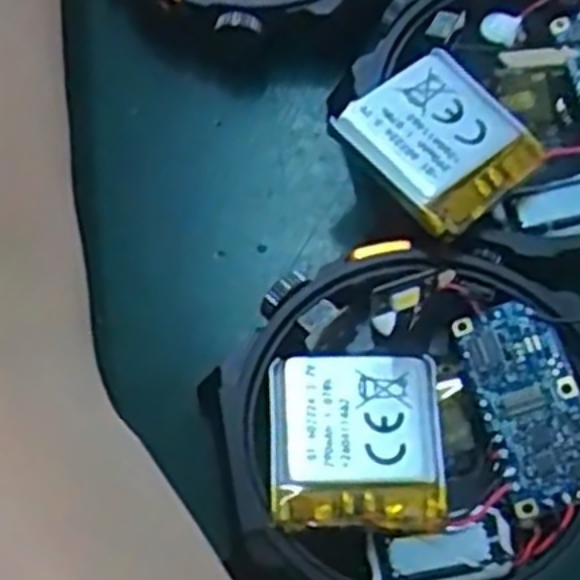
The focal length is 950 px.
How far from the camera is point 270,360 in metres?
0.12

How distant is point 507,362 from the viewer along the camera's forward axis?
0.12m

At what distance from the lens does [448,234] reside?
0.13 metres

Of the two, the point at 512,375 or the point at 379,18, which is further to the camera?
the point at 379,18

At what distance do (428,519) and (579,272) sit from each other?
40mm

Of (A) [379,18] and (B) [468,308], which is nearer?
(B) [468,308]

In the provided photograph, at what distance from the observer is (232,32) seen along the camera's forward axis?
0.15m

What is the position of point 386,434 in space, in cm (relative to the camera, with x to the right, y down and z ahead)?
(1.2, 1.8, 11.8)

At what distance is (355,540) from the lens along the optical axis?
114 millimetres

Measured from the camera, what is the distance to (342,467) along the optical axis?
116 mm

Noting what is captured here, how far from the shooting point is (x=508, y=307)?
0.12 metres

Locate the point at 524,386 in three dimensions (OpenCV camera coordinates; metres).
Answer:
(0.030, 0.012, 0.121)

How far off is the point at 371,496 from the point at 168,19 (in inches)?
3.27

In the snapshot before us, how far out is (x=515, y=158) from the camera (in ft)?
0.42

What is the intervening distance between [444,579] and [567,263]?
0.149 ft

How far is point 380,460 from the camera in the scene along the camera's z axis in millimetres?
117

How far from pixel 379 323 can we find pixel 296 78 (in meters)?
0.05

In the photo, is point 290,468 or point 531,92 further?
point 531,92

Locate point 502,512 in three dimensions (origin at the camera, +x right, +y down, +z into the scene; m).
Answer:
(0.026, 0.028, 0.116)
